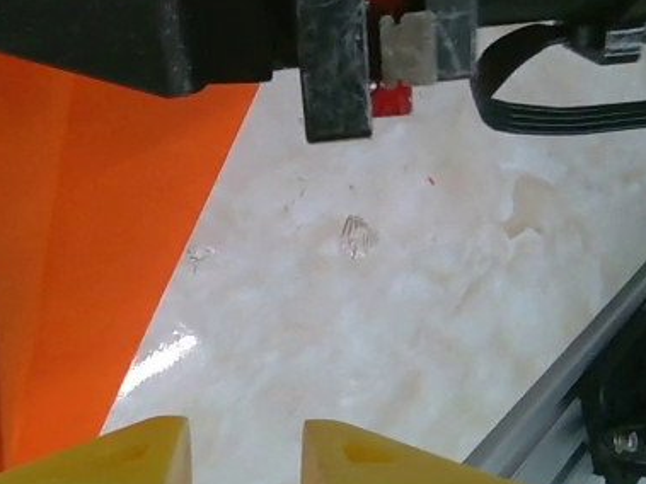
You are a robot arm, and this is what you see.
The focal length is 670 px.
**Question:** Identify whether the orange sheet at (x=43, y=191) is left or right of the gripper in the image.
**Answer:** left

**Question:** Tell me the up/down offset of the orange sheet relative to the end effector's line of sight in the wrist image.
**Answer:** 0.8 cm up

